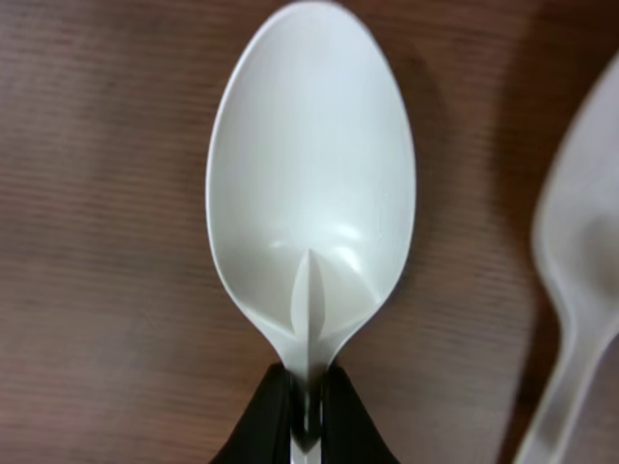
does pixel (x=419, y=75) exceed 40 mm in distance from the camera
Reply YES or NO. YES
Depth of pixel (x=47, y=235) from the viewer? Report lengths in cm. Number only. 9.0
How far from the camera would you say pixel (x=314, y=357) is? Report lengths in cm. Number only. 8.7
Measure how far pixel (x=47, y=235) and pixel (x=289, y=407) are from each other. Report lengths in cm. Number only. 6.4
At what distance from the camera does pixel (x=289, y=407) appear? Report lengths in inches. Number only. 2.9
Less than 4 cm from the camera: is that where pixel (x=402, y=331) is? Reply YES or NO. NO
